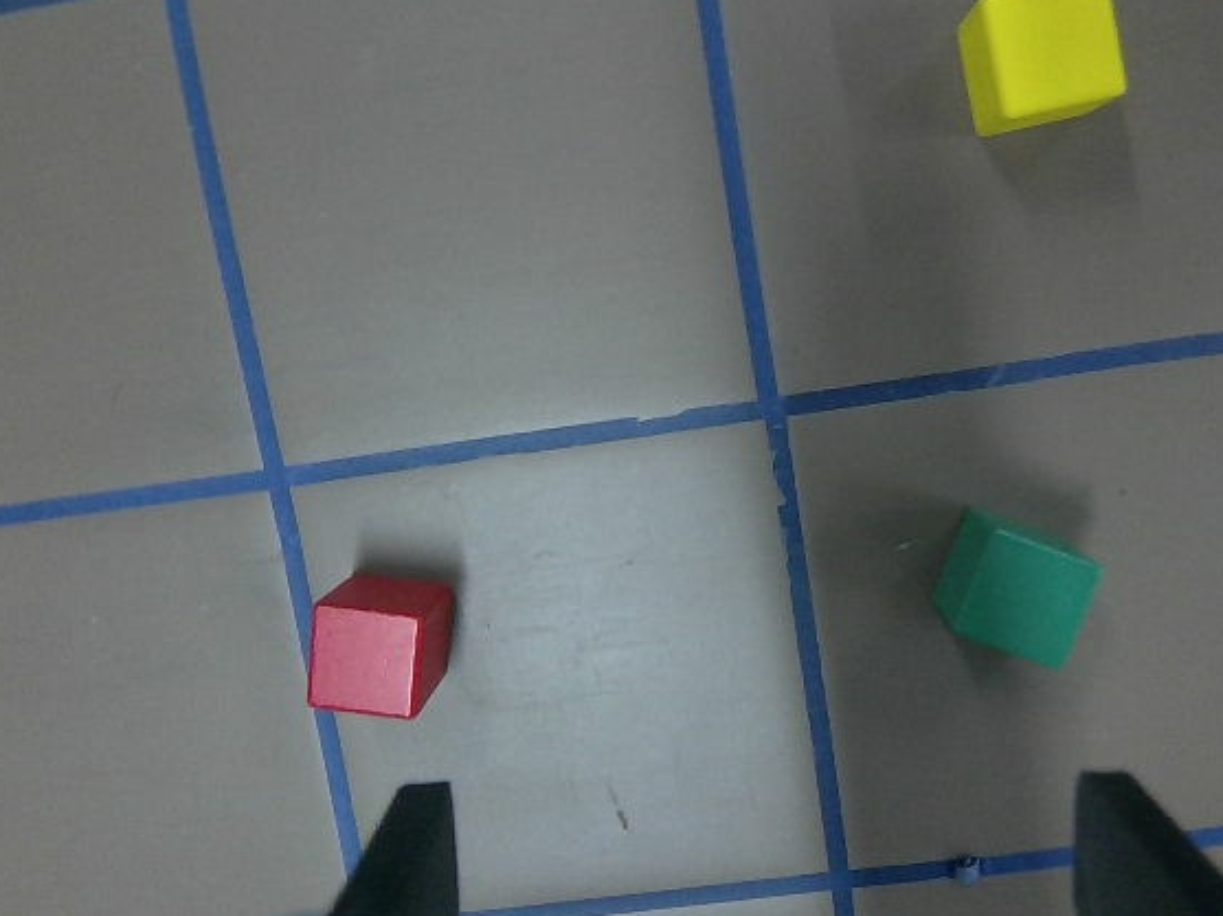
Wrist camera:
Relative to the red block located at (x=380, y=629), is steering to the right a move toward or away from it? away from
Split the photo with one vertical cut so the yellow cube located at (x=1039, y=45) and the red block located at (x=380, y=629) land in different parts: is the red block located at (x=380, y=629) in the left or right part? left
